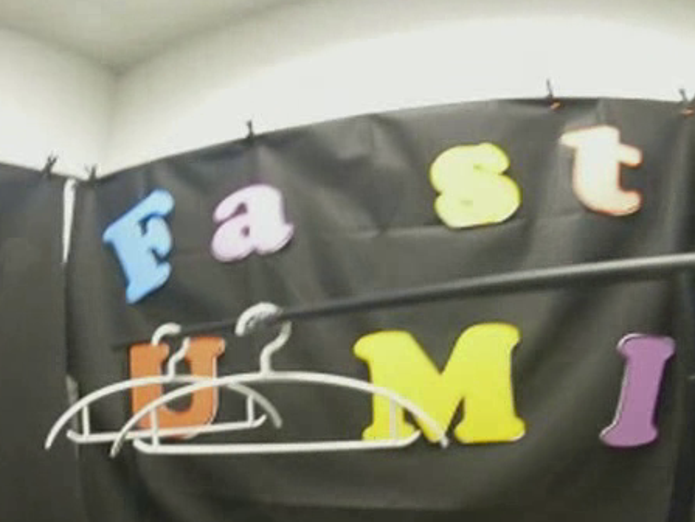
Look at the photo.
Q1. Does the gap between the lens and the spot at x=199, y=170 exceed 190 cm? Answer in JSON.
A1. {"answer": false}

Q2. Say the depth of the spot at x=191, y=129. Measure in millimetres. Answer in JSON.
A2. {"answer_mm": 1805}

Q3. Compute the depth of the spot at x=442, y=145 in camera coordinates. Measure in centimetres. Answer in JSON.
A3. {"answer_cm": 115.7}

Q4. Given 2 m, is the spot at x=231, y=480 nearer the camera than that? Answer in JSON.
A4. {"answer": true}

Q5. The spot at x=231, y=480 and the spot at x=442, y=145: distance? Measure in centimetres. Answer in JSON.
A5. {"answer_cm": 107.6}

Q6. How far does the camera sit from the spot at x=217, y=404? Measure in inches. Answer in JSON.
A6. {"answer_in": 45.5}

